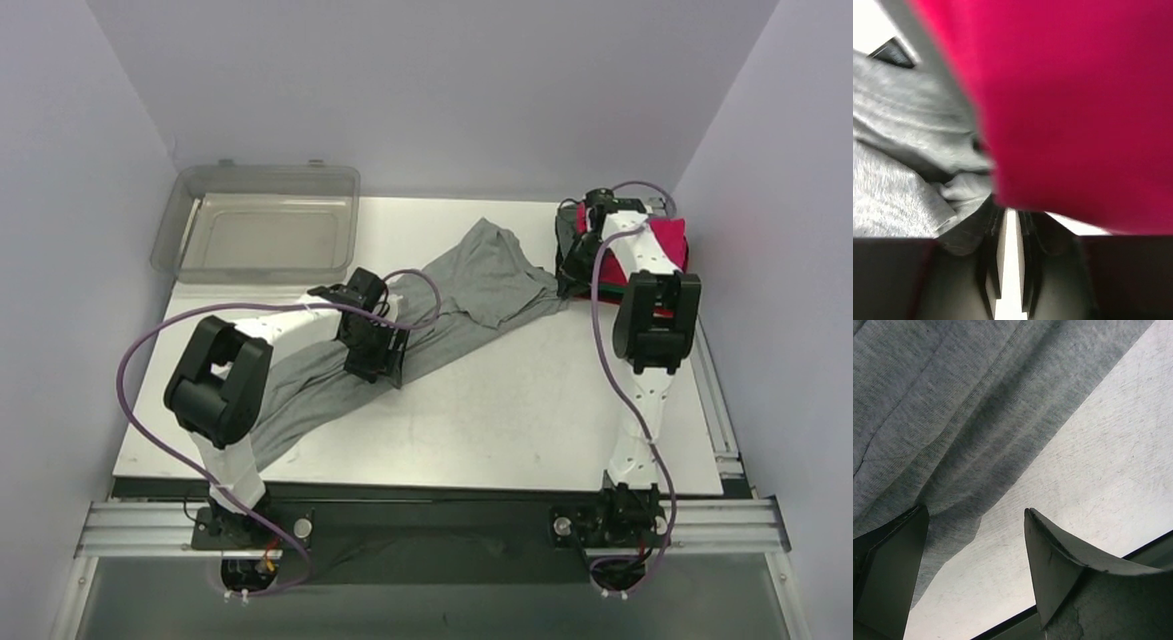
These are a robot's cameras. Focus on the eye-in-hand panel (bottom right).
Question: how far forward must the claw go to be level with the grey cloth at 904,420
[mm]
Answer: Roughly 10 millimetres ahead of the tips.

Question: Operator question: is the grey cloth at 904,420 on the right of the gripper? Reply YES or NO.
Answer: NO

